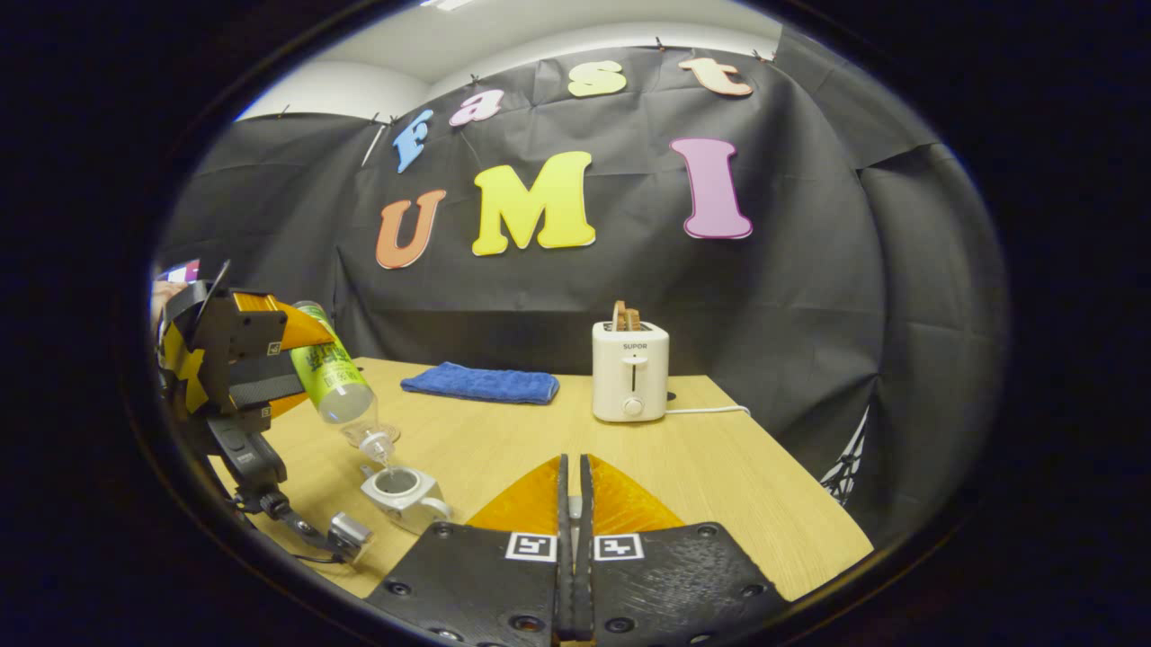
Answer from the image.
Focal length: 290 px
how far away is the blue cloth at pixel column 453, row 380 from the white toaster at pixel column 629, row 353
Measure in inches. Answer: Around 15.8 inches, point to point.
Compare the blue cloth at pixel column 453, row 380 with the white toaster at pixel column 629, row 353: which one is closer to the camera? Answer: The white toaster, I think.
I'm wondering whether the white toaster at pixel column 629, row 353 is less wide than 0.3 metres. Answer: yes
